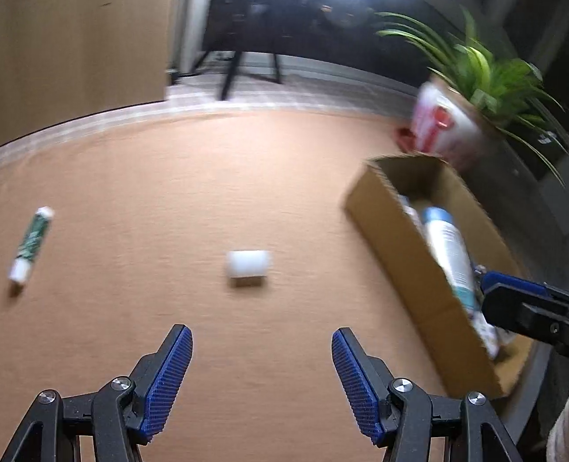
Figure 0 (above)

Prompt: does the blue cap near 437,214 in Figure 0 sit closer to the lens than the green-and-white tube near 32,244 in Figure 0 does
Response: No

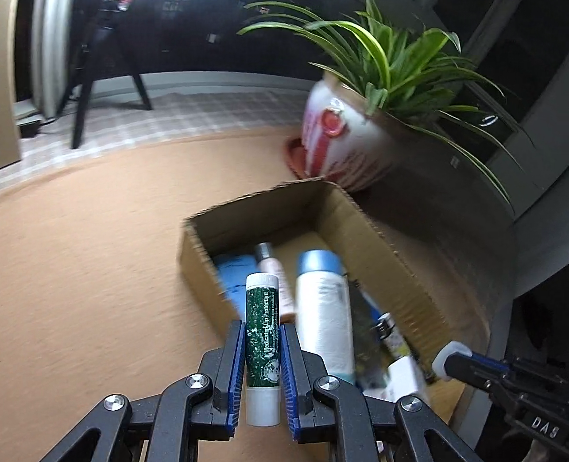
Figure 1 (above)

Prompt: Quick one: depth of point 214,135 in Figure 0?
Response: 29.9 cm

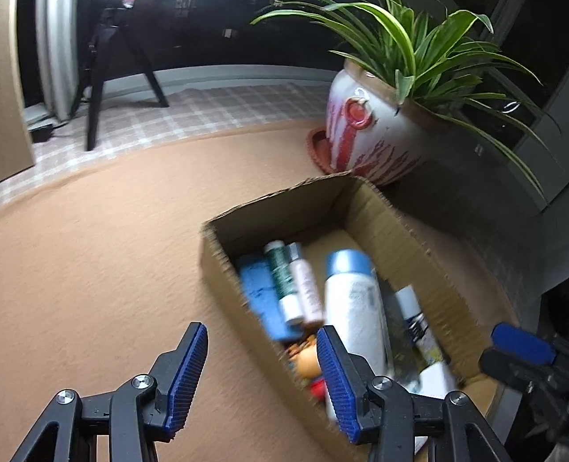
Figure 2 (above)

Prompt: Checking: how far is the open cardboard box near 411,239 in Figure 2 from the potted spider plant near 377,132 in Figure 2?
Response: 12.0 cm

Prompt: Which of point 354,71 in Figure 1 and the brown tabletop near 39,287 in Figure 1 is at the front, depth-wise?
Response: The brown tabletop near 39,287 in Figure 1

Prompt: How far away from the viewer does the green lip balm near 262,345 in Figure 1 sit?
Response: 10.8 cm

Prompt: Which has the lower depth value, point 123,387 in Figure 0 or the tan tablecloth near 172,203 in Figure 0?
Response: Point 123,387 in Figure 0

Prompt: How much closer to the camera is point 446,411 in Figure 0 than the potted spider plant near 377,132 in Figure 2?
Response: 21.2 cm

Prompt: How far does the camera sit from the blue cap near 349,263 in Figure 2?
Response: 23.0 cm

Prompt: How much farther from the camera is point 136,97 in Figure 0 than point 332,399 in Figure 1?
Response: 22.6 cm

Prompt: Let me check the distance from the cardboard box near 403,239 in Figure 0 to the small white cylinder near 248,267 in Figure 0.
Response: 13.9 cm

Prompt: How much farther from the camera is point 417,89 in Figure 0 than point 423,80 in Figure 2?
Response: 53.0 cm

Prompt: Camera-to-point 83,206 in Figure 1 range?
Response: 22.2 cm

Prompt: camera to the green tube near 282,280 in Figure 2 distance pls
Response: 21.4 cm

